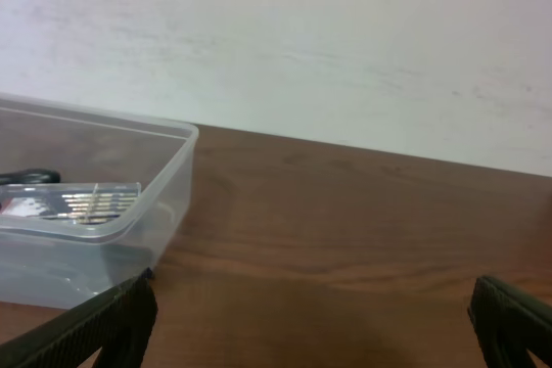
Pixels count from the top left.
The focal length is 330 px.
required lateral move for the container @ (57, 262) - Left.
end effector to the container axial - 109 mm.
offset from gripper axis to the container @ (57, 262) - Left by 174 mm; down by 72 mm.
